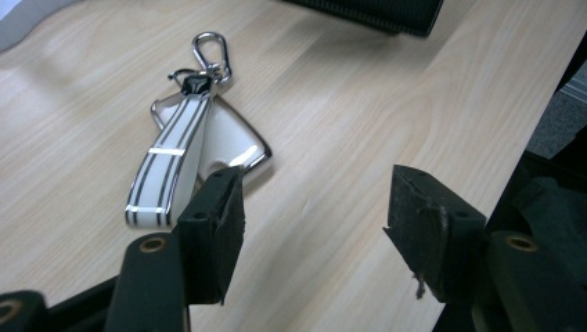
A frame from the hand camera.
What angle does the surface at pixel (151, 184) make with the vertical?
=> 84 degrees
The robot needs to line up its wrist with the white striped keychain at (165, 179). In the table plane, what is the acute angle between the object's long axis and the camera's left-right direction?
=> 89 degrees
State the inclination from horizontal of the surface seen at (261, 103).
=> 0 degrees
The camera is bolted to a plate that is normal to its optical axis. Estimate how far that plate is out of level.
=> 26 degrees
